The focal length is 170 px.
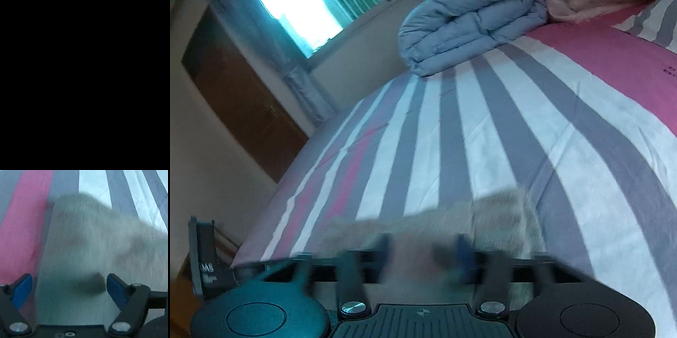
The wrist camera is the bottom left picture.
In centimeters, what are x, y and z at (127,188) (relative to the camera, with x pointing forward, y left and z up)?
(31.6, -8.6, 12.6)

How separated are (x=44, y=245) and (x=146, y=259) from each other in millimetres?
122

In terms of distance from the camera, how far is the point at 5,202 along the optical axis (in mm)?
232

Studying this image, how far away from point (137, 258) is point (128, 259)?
0.012m

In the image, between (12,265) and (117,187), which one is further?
(117,187)

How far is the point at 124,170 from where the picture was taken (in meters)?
0.351

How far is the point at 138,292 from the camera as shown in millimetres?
95

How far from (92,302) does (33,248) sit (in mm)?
101

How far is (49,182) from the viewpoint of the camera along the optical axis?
27.3 centimetres

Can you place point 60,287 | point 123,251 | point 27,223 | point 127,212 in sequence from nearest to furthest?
point 60,287
point 123,251
point 27,223
point 127,212

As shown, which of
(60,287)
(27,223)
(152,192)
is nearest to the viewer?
(60,287)

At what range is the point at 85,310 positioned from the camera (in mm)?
147

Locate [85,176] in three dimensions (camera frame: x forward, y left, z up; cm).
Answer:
(30.5, -0.5, 14.5)

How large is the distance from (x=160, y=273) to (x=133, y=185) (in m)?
0.220

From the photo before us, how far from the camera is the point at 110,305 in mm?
155

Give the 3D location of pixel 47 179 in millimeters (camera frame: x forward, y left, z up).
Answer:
(277, 62, 128)

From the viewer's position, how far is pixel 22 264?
19.0 centimetres

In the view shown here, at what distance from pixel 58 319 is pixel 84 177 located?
0.256 m

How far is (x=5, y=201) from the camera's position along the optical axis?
23.2cm

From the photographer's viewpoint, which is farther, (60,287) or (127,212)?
(127,212)

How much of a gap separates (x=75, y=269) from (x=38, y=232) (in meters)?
0.091

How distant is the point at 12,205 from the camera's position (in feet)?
0.757
